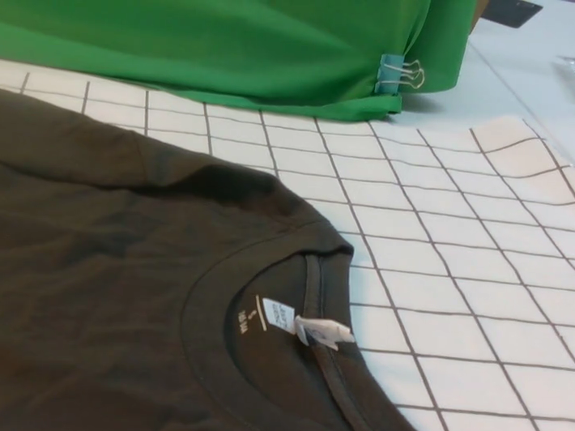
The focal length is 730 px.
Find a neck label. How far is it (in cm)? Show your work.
Location: (320, 327)
Endpoints: (264, 313), (349, 342)
Size in pixels = sqrt((349 - 264)^2 + (342 - 313)^2) = 90 px
Actual size: about 4.7 cm
Depth = focal length * actual size / size in pixels = 730 * 4.7 / 90 = 38.1 cm
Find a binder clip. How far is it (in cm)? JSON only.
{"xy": [399, 75], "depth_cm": 66.7}
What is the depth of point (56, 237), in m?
0.425
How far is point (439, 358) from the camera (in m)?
0.406
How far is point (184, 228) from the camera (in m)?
0.455
